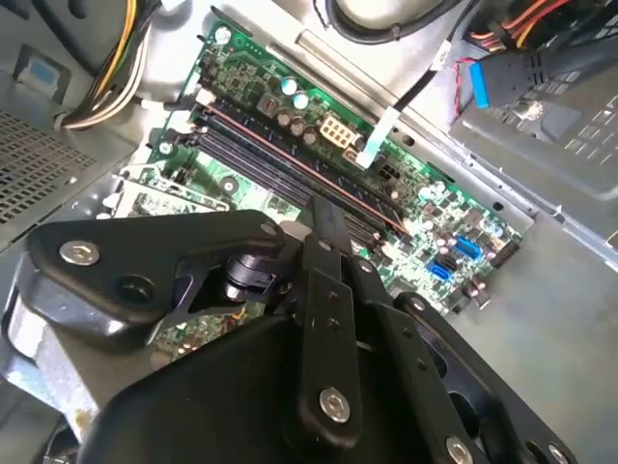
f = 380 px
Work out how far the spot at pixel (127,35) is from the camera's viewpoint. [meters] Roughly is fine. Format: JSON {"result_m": 0.20}
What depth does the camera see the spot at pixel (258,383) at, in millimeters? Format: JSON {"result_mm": 69}
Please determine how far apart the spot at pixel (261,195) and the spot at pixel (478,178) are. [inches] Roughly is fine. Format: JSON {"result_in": 6}
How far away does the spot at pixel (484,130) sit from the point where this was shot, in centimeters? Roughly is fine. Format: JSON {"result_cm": 21}
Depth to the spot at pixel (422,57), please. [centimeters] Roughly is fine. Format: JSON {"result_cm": 22}
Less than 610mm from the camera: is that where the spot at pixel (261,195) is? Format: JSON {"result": true}
